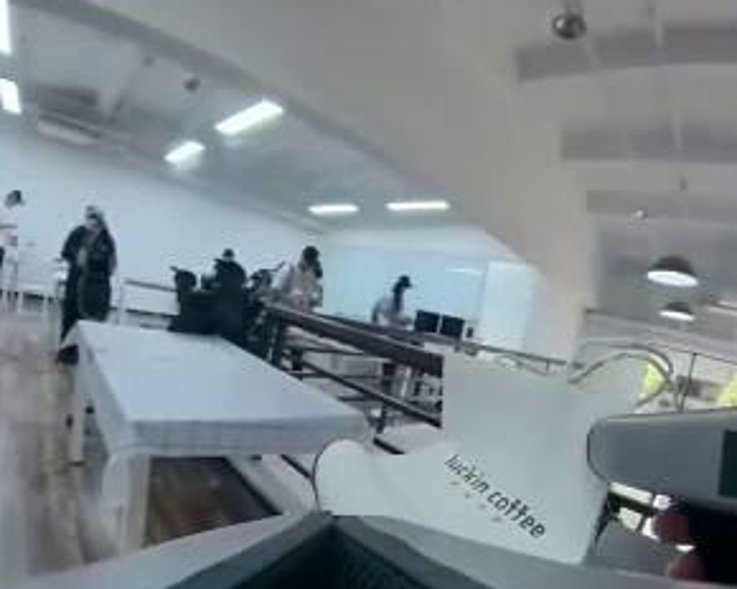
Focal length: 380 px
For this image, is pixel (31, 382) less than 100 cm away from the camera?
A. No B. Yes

A.

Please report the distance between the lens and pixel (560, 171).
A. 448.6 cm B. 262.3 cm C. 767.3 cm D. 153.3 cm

A.

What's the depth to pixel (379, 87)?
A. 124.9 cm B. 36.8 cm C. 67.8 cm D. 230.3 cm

D.

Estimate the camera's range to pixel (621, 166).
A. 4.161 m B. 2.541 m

A.

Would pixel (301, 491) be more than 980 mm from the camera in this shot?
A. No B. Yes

B.

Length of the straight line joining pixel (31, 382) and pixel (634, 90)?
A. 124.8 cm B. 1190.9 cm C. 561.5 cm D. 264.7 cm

C.

